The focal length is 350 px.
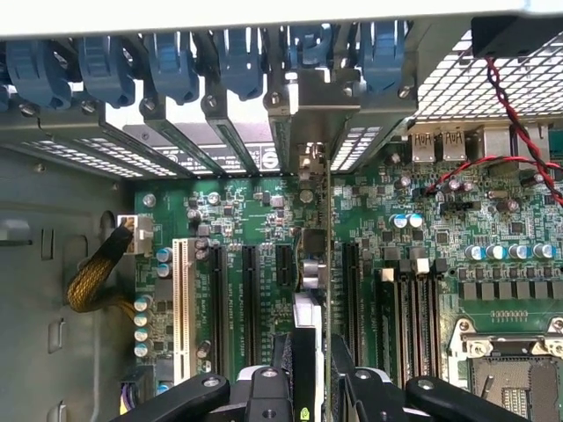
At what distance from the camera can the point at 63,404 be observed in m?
0.161

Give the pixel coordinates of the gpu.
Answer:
(312, 265)

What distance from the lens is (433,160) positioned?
202mm

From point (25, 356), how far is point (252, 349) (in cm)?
11.6

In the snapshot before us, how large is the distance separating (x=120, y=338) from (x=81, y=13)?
0.626 feet

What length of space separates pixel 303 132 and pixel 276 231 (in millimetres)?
98

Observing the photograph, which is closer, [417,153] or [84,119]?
[84,119]

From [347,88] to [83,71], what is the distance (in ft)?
0.255

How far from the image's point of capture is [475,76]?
130mm

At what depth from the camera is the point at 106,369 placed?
0.196m

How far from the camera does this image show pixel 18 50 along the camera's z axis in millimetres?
96

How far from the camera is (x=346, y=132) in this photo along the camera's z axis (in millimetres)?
127

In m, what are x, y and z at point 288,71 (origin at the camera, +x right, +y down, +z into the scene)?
(0.003, -0.045, 0.109)

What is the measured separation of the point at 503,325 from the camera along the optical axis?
208 mm

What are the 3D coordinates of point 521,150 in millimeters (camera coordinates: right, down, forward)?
(130, -35, 185)

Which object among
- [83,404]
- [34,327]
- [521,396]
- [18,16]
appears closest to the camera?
[18,16]

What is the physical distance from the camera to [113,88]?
0.102m

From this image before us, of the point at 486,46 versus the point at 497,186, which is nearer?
the point at 486,46
